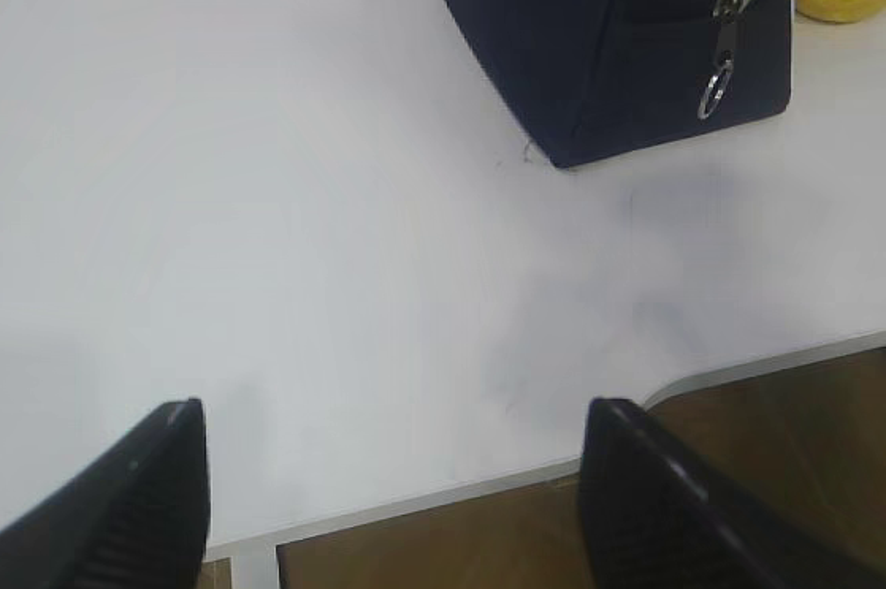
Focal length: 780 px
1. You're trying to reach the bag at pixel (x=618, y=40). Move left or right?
right
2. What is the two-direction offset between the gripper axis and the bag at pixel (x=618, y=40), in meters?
0.10 right, then 0.04 up
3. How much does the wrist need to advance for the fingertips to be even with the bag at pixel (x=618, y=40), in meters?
0.26
